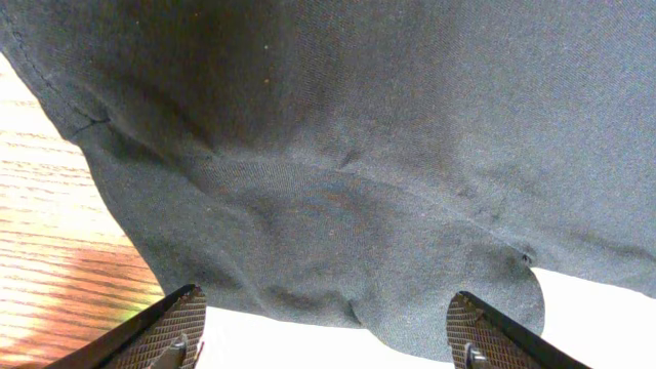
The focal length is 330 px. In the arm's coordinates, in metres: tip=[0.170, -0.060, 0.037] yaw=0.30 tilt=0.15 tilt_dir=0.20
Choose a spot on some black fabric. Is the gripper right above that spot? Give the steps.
Black fabric: at (359, 154)
Where the gripper would land: (311, 220)
Error right in the image: about 0.018 m
Error up in the image: about 0.028 m
Image right, in the arm's axes = (cos(yaw), sin(yaw)) = (cos(0.30), sin(0.30)) = (0.955, 0.296)
Image up, in the arm's axes = (-sin(yaw), cos(yaw)) = (-0.296, 0.955)
Move = error right * image right + error up * image up = 0.018 * (0.955, 0.296) + 0.028 * (-0.296, 0.955) = (0.009, 0.032) m
Target = tip + move = (0.170, -0.060) + (0.009, 0.032) = (0.179, -0.028) m
Distance to move = sqrt(0.009^2 + 0.032^2) = 0.033 m
Lined up (within 0.02 m)? 0.033 >= 0.02, so no
